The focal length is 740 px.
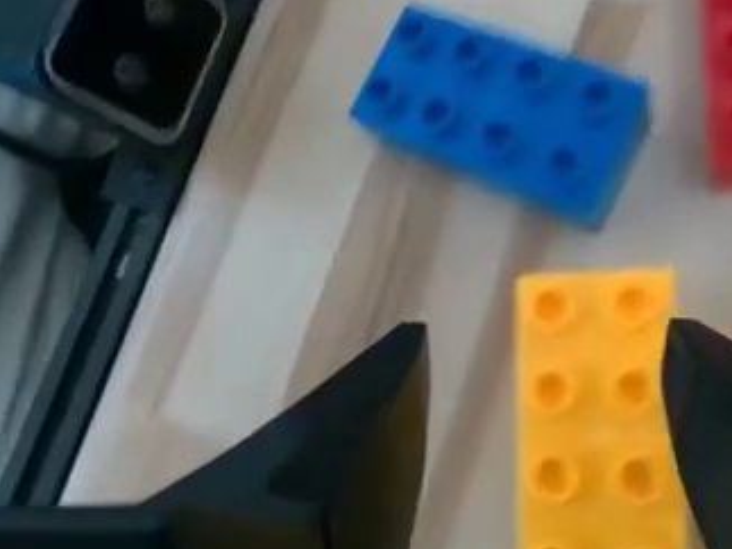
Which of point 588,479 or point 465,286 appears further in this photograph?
point 465,286

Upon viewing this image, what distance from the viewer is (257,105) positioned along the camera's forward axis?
8.38 inches

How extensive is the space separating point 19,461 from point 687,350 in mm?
192

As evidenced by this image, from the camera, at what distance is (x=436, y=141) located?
0.164 m

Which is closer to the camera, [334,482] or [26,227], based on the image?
[334,482]

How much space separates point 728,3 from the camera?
13.8 cm

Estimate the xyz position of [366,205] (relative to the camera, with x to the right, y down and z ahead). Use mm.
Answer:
(1, -18, 191)

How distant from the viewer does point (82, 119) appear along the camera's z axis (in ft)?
0.632

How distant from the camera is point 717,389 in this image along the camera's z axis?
0.262ft

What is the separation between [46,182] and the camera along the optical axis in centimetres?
46.6

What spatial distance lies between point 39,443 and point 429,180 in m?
0.131

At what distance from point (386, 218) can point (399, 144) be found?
21 millimetres

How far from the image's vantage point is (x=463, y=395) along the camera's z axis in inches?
6.67

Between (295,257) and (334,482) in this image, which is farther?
(295,257)

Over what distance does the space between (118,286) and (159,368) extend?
29 millimetres

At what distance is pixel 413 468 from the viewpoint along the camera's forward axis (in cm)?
9.3

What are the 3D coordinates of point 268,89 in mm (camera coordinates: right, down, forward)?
(-27, -53, 212)

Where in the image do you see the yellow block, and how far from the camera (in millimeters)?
(599, 434), 135 millimeters
